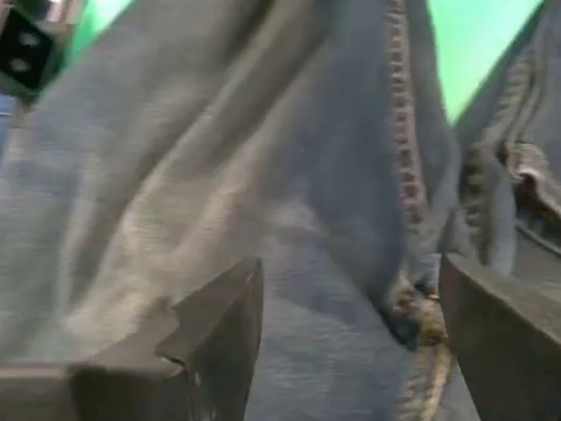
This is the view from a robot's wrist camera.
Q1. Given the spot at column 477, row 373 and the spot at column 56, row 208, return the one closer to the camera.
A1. Between the spot at column 477, row 373 and the spot at column 56, row 208, the one closer to the camera is the spot at column 477, row 373.

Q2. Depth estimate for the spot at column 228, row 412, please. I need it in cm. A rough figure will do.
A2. The image puts the spot at column 228, row 412 at a depth of 8 centimeters.

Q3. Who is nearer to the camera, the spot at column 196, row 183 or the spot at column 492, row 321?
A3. Of the spot at column 492, row 321 and the spot at column 196, row 183, the one nearer the lens is the spot at column 492, row 321.

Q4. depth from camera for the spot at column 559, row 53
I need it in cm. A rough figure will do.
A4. The camera sees the spot at column 559, row 53 at a depth of 24 centimeters.

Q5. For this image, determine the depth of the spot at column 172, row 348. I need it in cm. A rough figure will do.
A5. In this image, the depth of the spot at column 172, row 348 is roughly 6 centimeters.

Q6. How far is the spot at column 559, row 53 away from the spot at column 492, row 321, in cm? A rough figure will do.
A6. The distance of the spot at column 559, row 53 from the spot at column 492, row 321 is about 23 centimeters.

